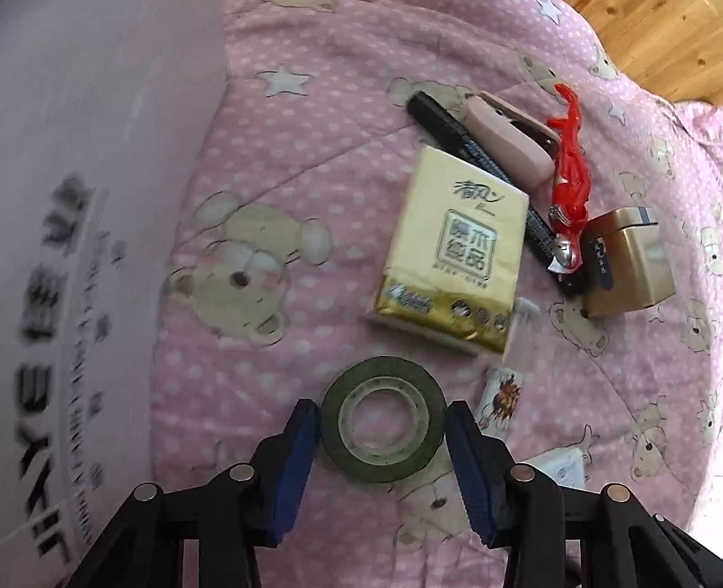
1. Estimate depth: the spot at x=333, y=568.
106 millimetres
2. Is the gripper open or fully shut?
The gripper is open, with its two fingers apart on either side of an object.
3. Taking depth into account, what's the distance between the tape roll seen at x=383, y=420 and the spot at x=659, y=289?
152 millimetres
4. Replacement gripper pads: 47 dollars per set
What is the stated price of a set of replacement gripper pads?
47 dollars
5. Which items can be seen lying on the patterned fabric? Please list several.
Tissue packet, green ring-shaped roll, black pen, red object, gold box
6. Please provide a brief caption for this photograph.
Gripper positioned around a ring-shaped object
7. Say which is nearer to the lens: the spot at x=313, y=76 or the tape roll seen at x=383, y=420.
the tape roll seen at x=383, y=420
